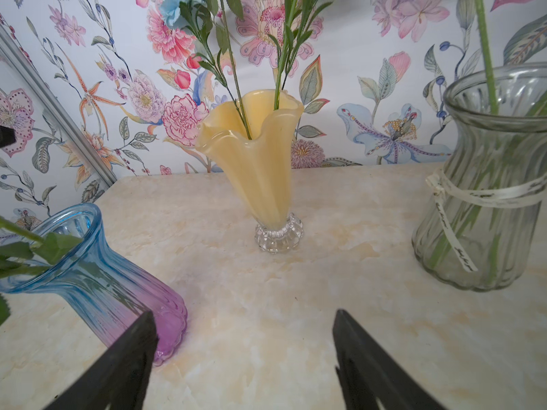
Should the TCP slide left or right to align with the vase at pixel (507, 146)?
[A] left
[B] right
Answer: B
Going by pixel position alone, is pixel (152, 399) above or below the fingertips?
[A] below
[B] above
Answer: A
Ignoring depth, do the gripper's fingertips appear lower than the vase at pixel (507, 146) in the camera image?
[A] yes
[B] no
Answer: A
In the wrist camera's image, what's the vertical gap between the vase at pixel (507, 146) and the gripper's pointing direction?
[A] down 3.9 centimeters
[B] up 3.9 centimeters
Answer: B
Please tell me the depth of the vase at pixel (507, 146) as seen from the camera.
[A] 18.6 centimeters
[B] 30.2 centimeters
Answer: A
